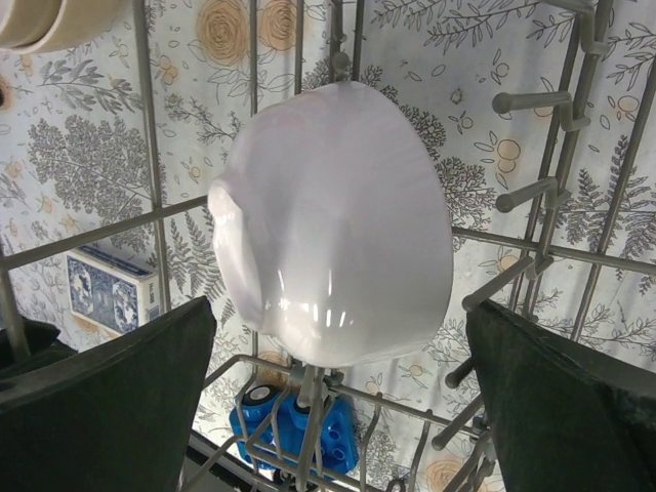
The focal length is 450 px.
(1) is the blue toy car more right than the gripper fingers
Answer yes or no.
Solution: no
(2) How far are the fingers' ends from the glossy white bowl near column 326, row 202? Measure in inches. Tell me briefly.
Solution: Estimated at 1.5 inches.
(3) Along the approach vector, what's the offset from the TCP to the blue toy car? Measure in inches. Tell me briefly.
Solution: Close to 1.8 inches.
